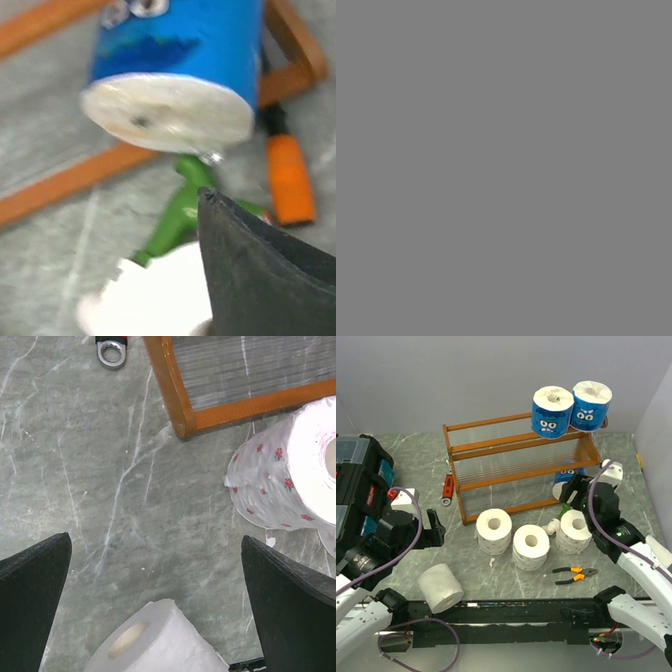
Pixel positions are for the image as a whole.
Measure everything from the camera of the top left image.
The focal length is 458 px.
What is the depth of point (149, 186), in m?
0.37
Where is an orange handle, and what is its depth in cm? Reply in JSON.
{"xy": [289, 174], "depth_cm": 31.4}
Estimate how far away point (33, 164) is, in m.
0.40
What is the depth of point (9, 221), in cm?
37.2
